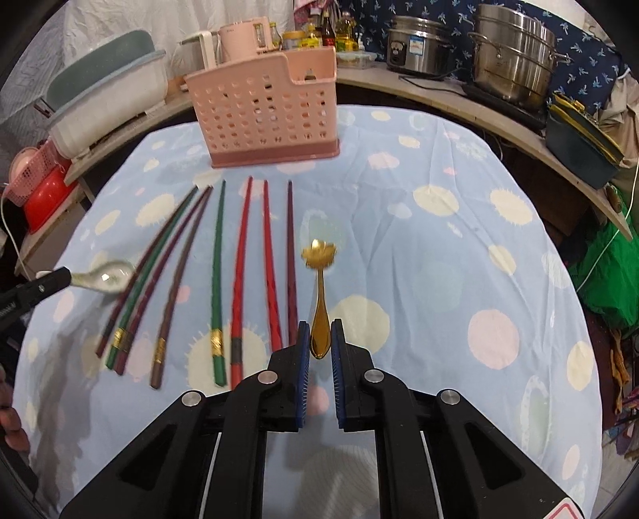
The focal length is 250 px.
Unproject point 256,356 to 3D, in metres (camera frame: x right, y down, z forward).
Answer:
(-0.044, 0.059, 0.156)

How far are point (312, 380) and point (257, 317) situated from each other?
0.06m

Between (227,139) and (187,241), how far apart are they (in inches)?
5.99

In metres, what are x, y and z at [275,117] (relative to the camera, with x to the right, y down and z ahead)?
(-0.055, -0.182, 0.254)

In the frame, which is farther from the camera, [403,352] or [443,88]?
[443,88]

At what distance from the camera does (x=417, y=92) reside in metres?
0.48

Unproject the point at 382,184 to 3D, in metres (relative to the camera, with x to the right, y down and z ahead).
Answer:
(0.066, -0.091, 0.253)

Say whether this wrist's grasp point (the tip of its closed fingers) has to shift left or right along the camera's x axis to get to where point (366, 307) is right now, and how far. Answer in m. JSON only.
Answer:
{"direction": "right", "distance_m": 0.031}

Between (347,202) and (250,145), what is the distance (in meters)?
0.16

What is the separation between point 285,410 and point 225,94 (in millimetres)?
315

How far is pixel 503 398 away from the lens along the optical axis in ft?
0.38

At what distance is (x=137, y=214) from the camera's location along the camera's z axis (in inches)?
10.38

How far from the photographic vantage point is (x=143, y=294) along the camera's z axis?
185 mm

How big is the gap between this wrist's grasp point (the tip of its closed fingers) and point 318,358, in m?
0.03

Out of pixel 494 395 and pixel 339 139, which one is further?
pixel 339 139

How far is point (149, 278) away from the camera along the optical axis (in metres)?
0.20

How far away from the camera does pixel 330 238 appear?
0.21 meters

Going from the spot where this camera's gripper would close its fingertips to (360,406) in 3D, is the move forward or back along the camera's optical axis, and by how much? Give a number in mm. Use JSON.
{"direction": "back", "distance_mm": 61}

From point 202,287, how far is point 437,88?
830 mm

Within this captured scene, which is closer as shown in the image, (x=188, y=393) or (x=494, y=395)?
(x=188, y=393)

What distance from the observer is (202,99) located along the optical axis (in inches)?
8.88

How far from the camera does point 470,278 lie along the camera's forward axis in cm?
17.6

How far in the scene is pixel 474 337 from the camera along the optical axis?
14.9 cm

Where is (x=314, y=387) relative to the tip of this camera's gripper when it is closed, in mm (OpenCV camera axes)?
(-5, 37, 13)

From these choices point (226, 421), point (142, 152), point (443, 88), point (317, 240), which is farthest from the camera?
point (443, 88)

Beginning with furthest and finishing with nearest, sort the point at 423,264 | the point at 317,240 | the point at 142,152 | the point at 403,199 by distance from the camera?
the point at 142,152, the point at 403,199, the point at 317,240, the point at 423,264

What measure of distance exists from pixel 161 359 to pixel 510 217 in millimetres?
361
